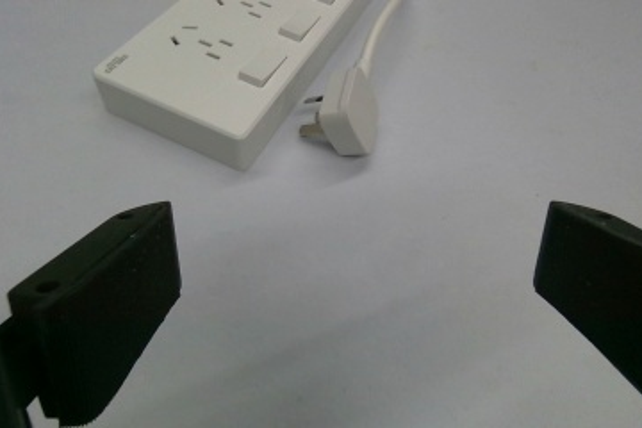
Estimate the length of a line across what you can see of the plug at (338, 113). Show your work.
Real size ~ 4.1 cm
Opposite edges: (338, 72), (338, 154)
Size in the image = 154 - 72 = 82 px
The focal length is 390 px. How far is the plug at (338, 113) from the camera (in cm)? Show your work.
Depth = focal length * real size / size in the image = 390 * 4.1 / 82 = 19.5 cm
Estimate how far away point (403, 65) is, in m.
0.259
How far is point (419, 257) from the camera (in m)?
0.185
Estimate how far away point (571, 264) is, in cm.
8.6
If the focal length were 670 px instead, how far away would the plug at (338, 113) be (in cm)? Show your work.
Depth = focal length * real size / size in the image = 670 * 4.1 / 82 = 33.5 cm
